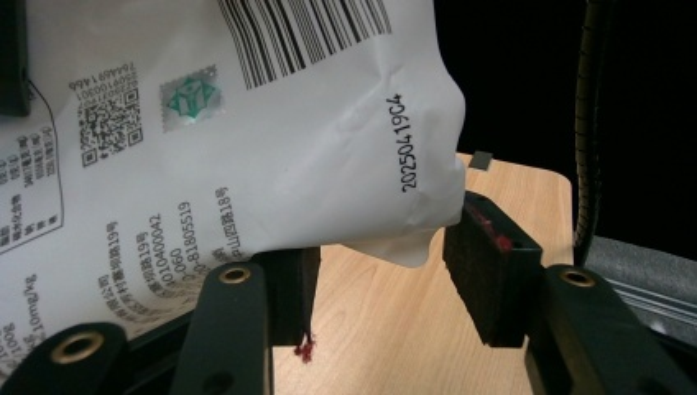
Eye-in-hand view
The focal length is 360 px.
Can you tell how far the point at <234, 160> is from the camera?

About 2.9 inches

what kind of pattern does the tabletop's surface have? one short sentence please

it has a light brown wood grain pattern.

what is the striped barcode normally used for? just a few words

scanning to identify a product

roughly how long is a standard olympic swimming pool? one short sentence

an olympic swimming pool is 50 metres long.

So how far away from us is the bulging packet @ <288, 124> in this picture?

About 2.9 inches

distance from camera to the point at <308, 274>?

About 3.1 inches

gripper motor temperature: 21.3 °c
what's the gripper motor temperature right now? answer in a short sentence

the gripper motor is at 21.3 °c.

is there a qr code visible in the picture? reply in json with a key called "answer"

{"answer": "yes"}

